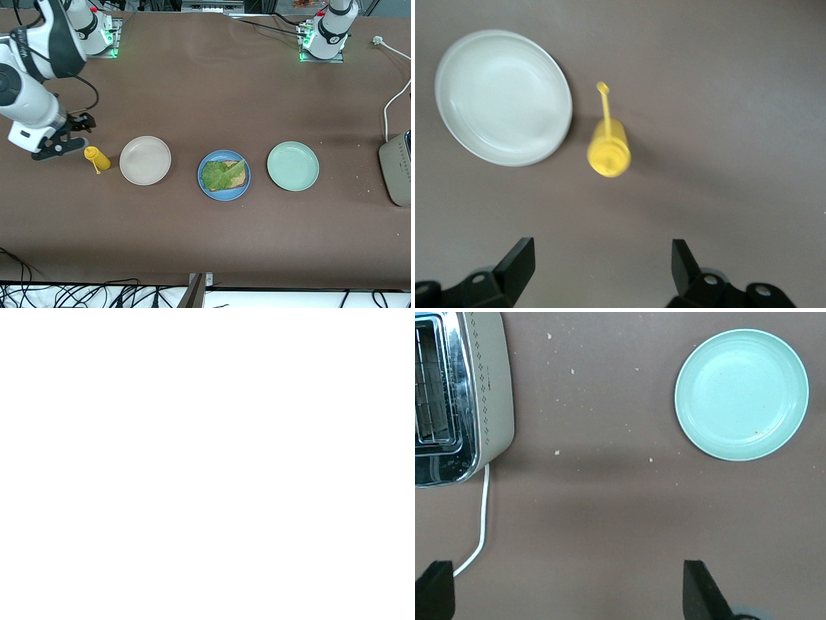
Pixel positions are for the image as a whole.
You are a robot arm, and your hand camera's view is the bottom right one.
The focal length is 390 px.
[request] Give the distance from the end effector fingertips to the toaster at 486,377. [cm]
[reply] 36.7 cm
